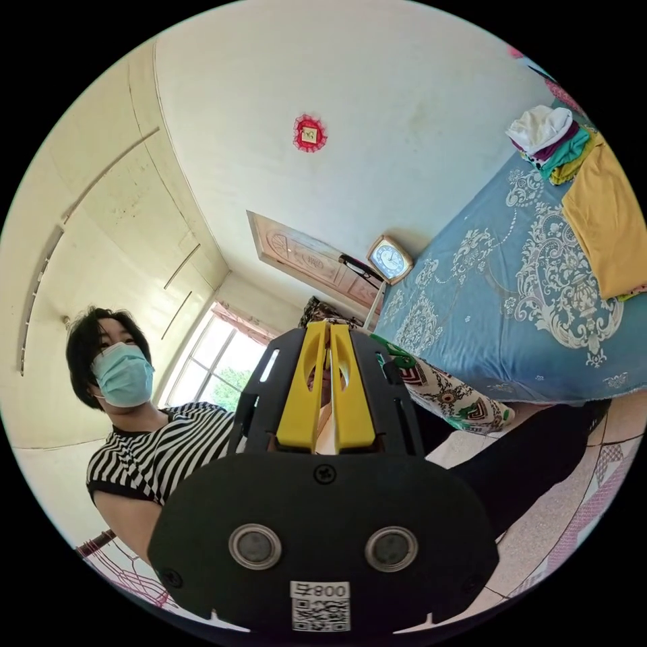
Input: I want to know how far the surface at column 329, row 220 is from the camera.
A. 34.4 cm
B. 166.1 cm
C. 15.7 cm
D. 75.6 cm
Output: B. 166.1 cm
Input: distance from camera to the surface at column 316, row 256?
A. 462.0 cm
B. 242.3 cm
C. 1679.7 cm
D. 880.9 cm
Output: B. 242.3 cm
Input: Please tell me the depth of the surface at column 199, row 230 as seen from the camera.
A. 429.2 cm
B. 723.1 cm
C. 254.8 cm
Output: C. 254.8 cm
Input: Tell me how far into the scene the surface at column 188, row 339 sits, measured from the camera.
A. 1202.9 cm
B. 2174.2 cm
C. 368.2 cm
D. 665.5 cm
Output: C. 368.2 cm
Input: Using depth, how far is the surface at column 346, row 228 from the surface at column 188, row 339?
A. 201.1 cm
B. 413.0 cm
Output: B. 413.0 cm
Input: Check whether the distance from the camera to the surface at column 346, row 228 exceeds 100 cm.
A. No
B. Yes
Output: B. Yes
